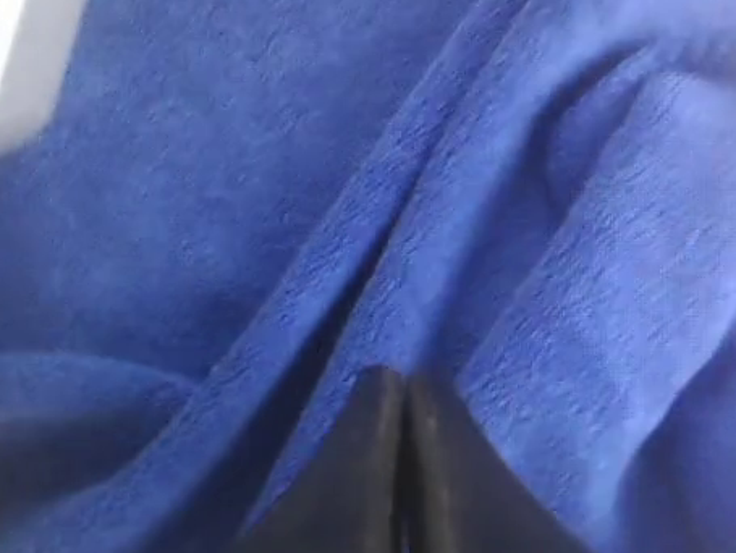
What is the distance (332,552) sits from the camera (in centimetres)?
7.3

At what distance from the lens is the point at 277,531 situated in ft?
0.252

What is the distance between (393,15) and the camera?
0.621 feet

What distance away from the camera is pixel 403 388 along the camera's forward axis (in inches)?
4.29

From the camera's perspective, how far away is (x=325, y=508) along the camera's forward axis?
0.081 meters

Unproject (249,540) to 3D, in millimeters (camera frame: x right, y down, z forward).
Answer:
(-11, 24, 75)

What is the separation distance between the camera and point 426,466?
0.090 meters

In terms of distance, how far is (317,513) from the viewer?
8.0cm

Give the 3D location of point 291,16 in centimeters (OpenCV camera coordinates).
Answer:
(-1.9, -6.4, 19.2)

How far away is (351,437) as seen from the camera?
0.311 feet

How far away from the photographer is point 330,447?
93mm
